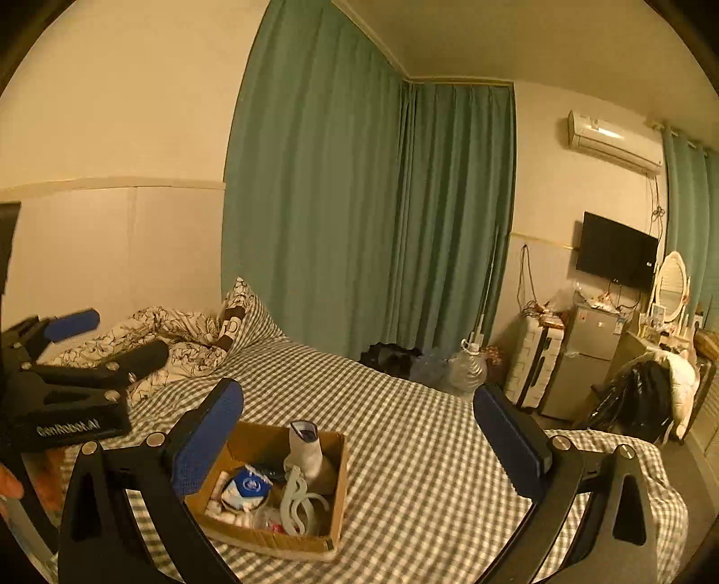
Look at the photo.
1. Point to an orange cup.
not in the image
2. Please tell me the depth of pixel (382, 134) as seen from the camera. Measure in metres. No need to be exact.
around 1.7 m
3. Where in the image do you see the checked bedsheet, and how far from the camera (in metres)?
(405, 431), 0.5 m
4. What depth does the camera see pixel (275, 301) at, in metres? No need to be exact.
around 1.3 m
